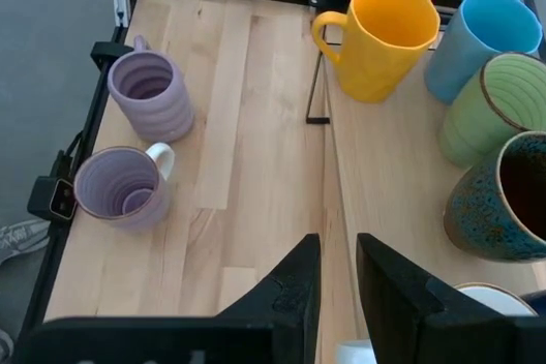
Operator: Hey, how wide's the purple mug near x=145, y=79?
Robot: about 0.085 m
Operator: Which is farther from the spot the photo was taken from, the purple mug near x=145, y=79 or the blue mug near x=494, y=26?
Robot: the purple mug
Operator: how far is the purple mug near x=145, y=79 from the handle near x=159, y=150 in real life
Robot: about 0.121 m
